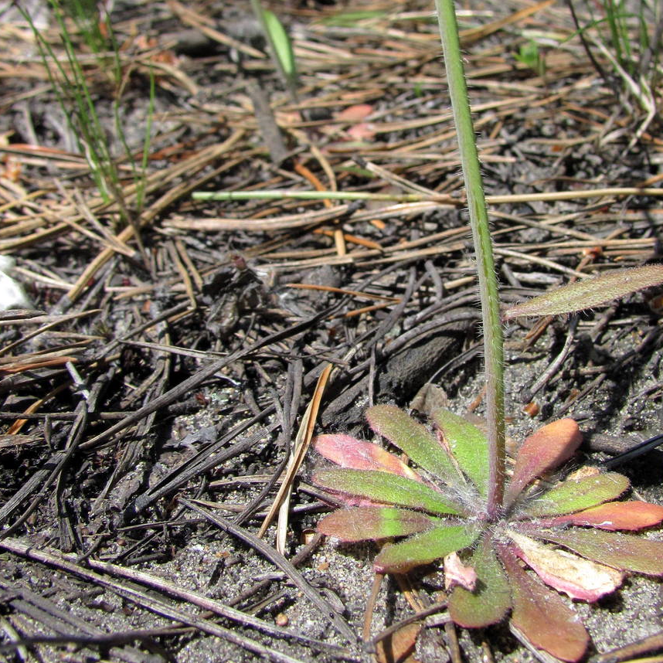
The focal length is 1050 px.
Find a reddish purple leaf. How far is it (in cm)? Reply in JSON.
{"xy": [620, 549], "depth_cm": 13.6}
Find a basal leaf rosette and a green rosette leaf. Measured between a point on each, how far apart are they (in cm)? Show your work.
Basal leaf rosette: pixel (502, 544), depth ≈ 14.1 cm
Green rosette leaf: pixel (387, 489), depth ≈ 14.4 cm
Offset in the image plane ≈ 1.7 cm
Depth offset = 14.4 − 14.1 = 0.3 cm
Straight-line distance = √(offset in the image plane² + depth offset²) = √(1.7² + 0.3²) = 1.7 cm
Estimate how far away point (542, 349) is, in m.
0.167
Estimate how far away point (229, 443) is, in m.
0.154
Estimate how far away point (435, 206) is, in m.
0.187
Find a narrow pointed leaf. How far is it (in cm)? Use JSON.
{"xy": [595, 290], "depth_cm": 13.4}
